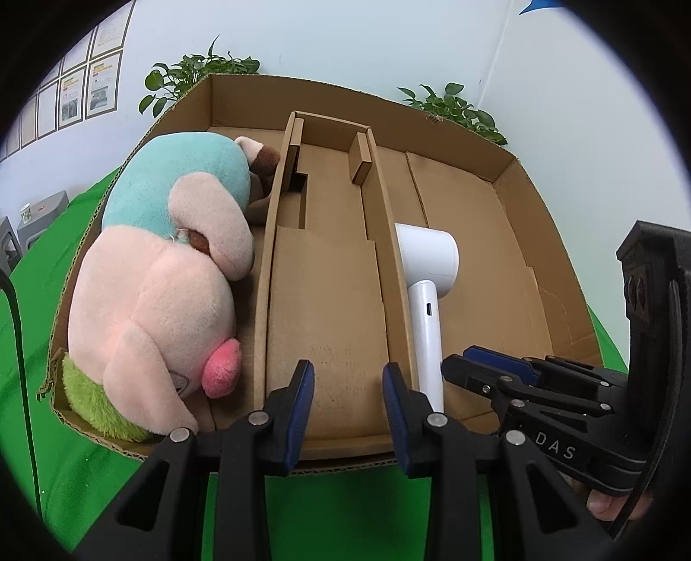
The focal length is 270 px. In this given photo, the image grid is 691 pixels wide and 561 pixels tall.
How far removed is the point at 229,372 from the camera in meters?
0.10

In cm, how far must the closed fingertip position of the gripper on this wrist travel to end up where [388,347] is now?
3.2

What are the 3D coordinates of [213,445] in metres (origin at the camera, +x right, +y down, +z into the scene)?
(-0.042, 0.047, 0.064)

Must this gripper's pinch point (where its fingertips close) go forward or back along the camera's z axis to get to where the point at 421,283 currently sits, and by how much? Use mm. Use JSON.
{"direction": "forward", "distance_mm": 56}

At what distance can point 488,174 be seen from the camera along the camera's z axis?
0.36 meters

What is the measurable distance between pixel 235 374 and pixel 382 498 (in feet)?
0.42

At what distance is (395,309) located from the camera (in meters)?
0.15

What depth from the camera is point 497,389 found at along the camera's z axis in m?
0.11

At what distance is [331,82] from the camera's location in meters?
0.81

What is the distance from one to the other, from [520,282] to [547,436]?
0.884 feet

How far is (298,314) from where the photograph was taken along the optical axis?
0.469 feet

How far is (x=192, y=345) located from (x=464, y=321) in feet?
0.73

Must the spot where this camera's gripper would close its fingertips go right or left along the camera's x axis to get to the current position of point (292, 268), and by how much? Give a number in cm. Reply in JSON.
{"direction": "left", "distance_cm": 3.2}

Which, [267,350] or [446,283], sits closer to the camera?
[267,350]

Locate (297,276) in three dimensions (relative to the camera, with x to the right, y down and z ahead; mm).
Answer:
(-29, -11, 153)

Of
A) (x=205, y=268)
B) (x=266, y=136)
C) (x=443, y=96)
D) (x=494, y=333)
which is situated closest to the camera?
(x=205, y=268)

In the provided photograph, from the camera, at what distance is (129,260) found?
8.2 cm

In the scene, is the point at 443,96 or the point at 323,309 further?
the point at 443,96

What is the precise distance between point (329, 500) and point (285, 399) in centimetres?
10.5

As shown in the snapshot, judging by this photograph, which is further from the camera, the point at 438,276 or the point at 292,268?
the point at 438,276

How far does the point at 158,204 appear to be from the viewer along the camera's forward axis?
93 millimetres

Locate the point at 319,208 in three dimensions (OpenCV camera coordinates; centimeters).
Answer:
(-2.2, -6.9, 19.9)

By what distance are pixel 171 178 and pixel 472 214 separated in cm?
33.6

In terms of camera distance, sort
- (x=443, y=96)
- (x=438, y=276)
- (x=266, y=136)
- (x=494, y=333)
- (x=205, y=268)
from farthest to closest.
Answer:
1. (x=443, y=96)
2. (x=266, y=136)
3. (x=494, y=333)
4. (x=438, y=276)
5. (x=205, y=268)

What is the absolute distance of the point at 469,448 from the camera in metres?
0.06

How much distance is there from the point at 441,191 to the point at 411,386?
0.899 ft

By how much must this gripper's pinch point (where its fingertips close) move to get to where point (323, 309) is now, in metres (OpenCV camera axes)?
(-0.013, -0.027, 0.018)
